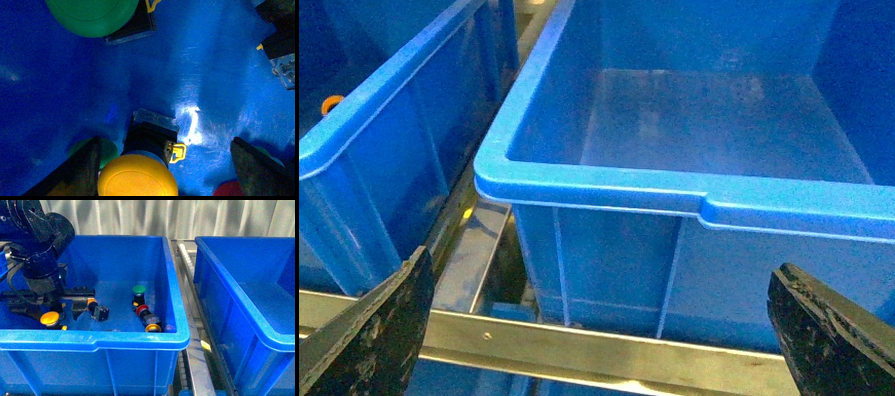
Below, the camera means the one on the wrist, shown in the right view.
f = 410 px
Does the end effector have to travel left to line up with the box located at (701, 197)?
no
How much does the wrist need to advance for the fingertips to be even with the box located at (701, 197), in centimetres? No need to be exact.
8 centimetres
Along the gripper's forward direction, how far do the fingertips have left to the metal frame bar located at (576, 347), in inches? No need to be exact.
5 inches
